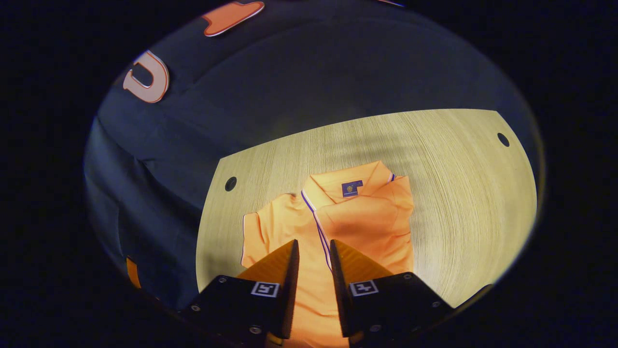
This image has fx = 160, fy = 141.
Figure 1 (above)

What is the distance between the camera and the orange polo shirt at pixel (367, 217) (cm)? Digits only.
24.8

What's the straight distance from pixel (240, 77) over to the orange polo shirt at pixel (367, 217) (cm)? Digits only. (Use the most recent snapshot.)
40.5

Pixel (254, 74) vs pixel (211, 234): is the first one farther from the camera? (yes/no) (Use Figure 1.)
No

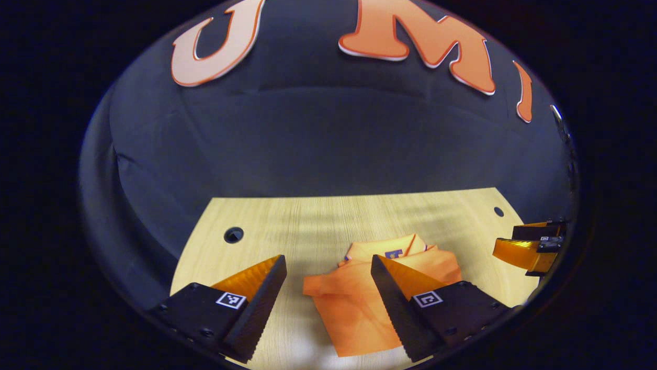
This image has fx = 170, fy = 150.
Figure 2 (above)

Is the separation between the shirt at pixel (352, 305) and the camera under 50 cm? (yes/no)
Yes

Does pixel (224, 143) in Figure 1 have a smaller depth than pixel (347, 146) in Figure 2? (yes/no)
No

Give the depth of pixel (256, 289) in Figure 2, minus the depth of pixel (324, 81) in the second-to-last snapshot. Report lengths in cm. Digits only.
-18.1

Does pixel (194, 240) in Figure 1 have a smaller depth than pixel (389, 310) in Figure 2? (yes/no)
No

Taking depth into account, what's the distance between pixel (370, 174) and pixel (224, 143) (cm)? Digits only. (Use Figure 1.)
49.3

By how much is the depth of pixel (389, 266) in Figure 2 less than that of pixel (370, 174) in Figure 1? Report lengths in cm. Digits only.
17.2

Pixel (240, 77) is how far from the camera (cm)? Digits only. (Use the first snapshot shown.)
23.6

